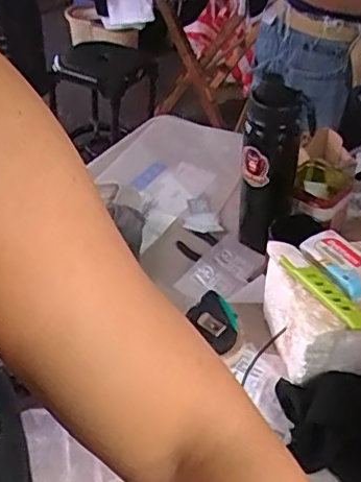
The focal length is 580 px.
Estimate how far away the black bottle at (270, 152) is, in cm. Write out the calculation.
Edges: (278, 74), (260, 254)
True size: about 25.0 cm
Size in the image = sqrt((278 - 260)^2 + (254 - 74)^2) = 181 px
Depth = focal length * true size / size in the image = 580 * 25.0 / 181 = 80.1 cm
